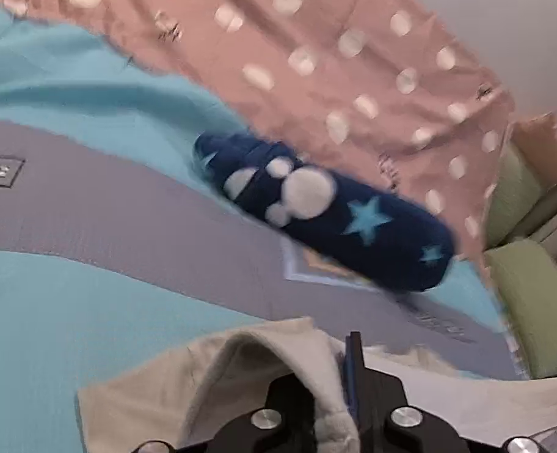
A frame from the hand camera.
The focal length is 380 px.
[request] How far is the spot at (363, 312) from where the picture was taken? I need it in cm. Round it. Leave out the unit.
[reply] 38
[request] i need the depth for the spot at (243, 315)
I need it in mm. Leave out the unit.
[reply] 277
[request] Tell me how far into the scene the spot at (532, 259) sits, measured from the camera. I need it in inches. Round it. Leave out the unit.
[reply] 45
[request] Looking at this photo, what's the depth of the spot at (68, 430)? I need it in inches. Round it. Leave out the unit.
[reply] 6
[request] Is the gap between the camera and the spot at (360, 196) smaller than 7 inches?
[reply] no
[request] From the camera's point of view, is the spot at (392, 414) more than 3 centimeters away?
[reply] yes
